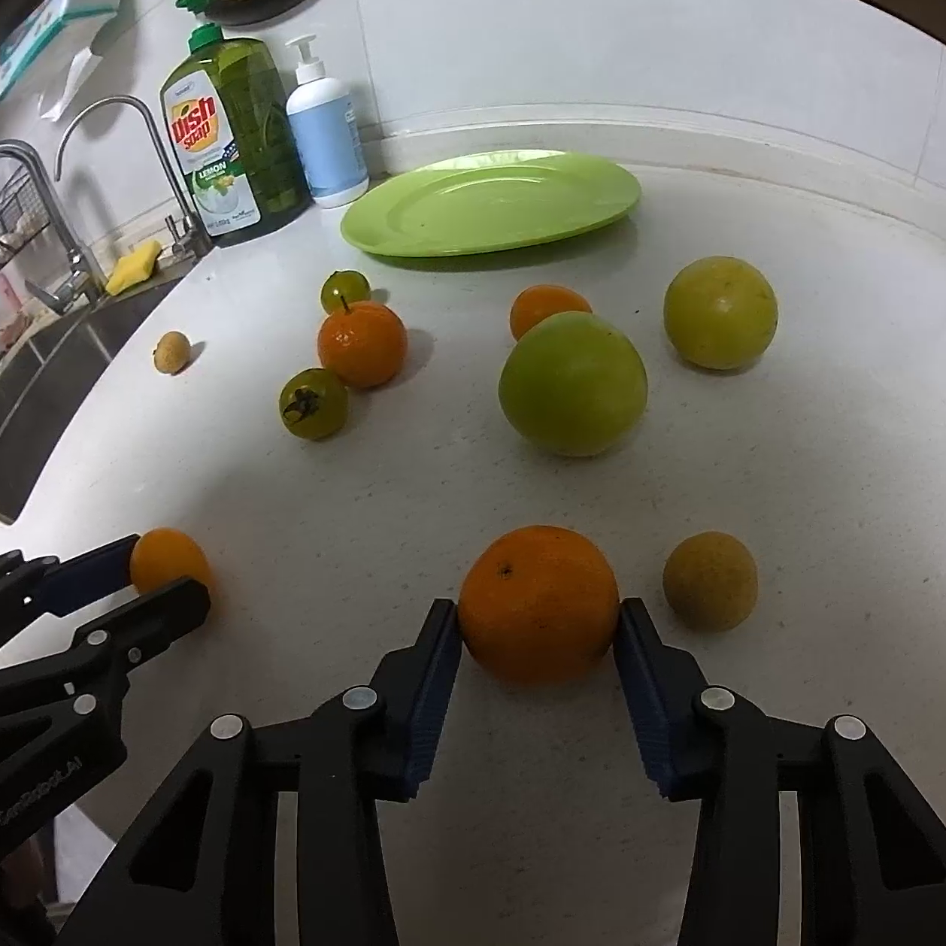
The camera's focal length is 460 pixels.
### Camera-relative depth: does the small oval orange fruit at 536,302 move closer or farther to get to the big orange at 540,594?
Closer.

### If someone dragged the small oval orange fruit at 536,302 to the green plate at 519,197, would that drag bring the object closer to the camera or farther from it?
Farther.

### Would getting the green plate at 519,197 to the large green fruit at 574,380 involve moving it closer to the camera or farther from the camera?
Closer.

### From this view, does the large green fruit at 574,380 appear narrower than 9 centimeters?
Yes.

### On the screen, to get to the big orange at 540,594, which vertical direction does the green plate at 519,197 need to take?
Down.

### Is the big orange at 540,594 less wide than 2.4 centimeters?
No.

